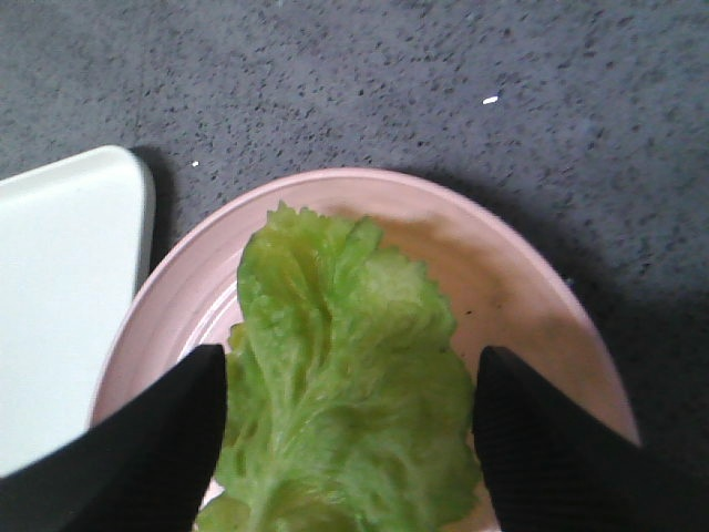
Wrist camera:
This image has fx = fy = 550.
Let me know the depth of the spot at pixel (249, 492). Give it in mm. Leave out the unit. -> 154
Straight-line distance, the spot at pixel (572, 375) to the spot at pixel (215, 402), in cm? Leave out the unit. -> 9.6
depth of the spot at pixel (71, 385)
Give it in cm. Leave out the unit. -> 26.6
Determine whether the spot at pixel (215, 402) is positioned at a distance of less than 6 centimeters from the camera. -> no
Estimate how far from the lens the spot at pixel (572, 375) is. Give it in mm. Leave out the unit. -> 150
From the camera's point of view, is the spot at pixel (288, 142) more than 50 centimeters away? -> no
